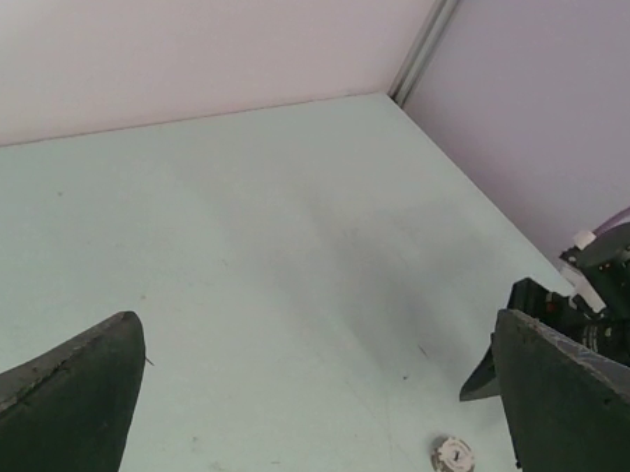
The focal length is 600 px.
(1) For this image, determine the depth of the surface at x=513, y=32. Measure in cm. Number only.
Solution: 90.5
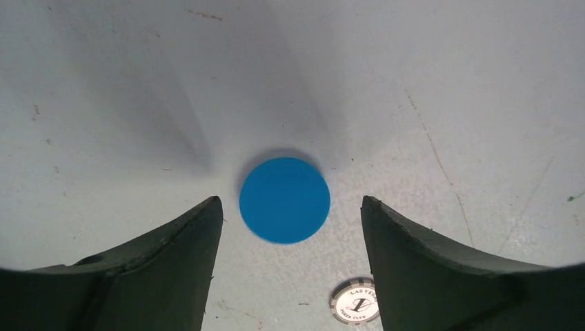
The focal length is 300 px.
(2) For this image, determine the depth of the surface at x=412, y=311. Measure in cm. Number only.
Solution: 8.5
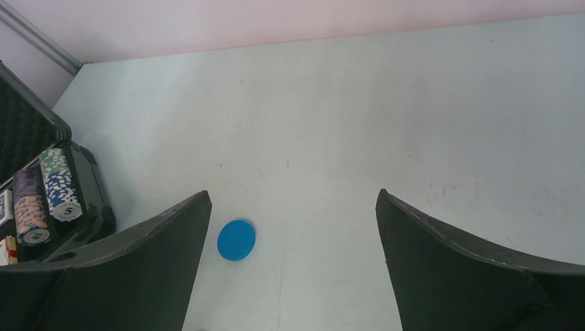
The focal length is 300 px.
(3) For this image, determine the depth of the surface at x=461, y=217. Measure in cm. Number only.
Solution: 29.9
